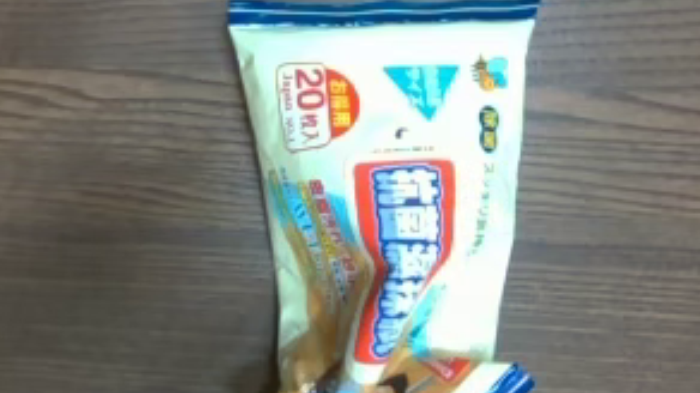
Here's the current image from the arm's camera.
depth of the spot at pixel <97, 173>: 35.2cm
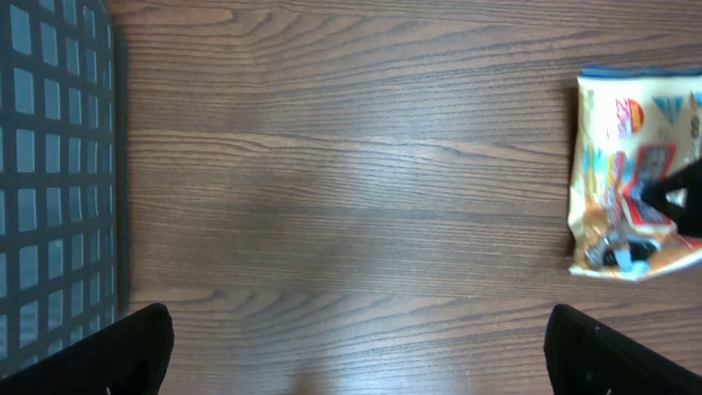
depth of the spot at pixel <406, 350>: 37.4cm
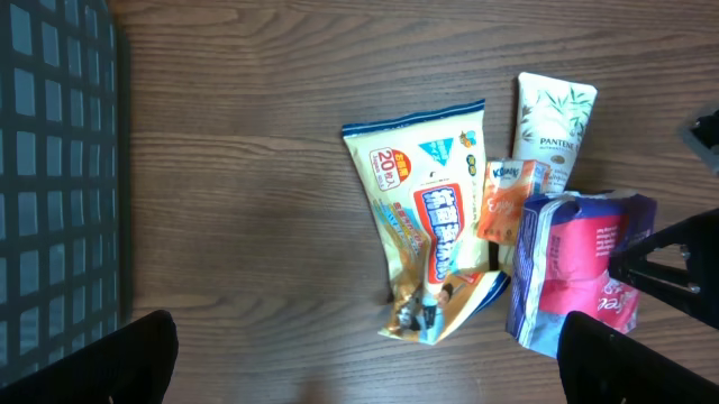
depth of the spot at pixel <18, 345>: 21.3cm
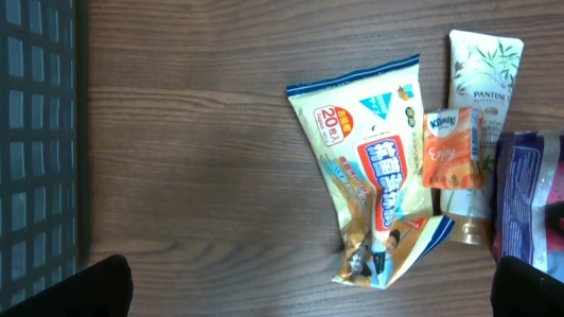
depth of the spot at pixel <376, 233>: 32.5cm
